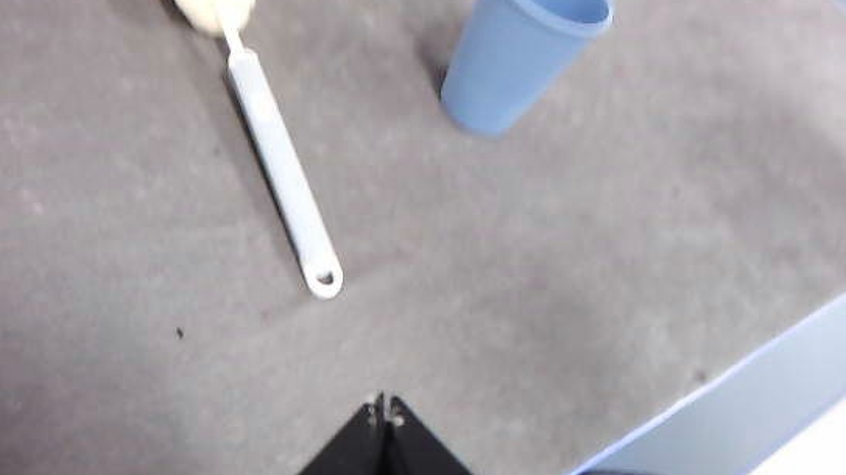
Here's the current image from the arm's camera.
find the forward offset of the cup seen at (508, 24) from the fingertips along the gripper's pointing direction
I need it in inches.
Approx. 13.3 inches.
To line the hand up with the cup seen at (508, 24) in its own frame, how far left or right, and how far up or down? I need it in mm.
75 millimeters to the right, then 66 millimeters up.
